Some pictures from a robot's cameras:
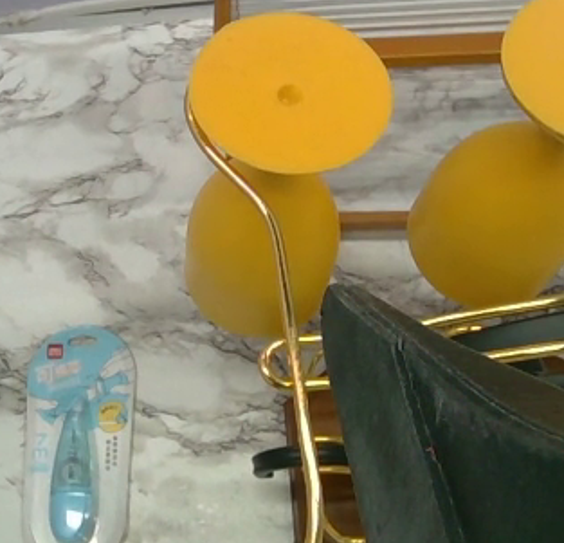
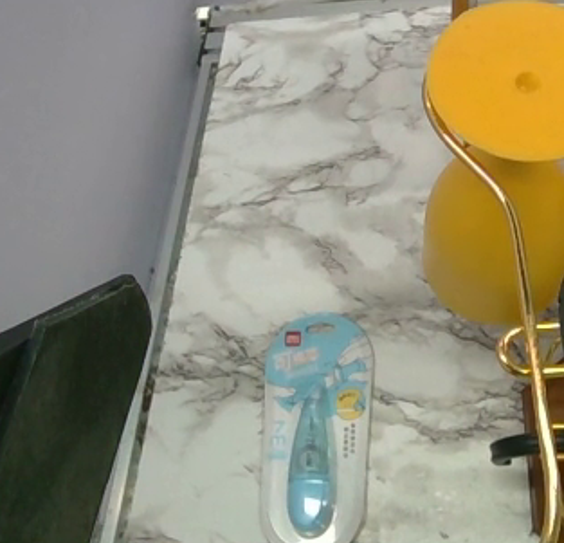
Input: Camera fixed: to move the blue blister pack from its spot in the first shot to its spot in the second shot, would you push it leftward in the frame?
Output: no
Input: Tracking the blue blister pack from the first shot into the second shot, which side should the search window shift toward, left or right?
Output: right
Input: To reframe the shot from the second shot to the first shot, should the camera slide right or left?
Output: right
